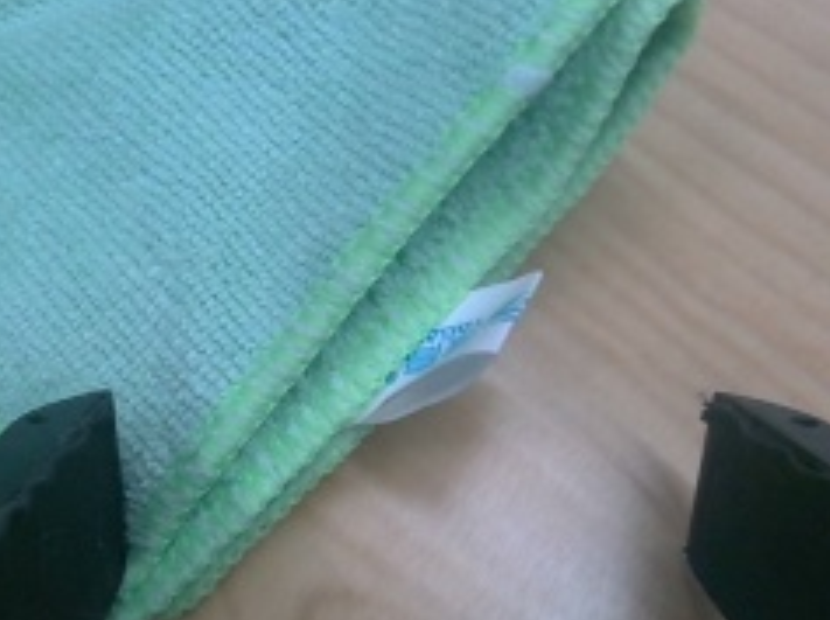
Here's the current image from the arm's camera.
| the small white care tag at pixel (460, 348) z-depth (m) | 0.09 |
